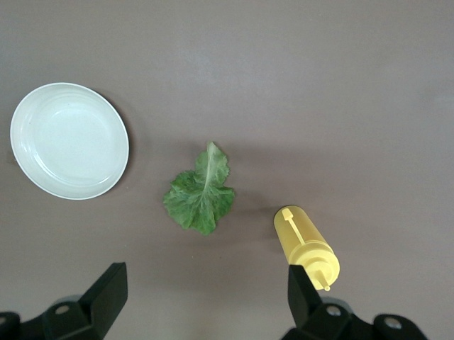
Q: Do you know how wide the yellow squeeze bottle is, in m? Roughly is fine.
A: ~0.06 meters
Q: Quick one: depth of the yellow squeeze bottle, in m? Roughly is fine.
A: ~0.36 meters
